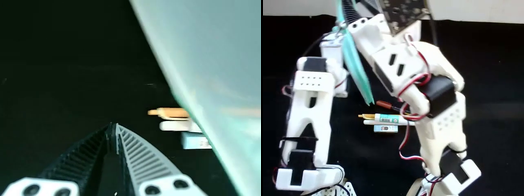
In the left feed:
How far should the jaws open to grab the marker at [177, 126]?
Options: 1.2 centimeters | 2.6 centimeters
1.2 centimeters
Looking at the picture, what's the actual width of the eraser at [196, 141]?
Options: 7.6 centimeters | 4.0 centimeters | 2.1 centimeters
2.1 centimeters
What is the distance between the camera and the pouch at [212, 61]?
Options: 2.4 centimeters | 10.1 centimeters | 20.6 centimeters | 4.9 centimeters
20.6 centimeters
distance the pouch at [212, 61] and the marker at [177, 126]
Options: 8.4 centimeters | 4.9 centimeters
8.4 centimeters
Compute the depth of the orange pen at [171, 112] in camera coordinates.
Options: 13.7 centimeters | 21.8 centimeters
21.8 centimeters
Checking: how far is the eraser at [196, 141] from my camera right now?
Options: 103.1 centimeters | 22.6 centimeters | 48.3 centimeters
22.6 centimeters
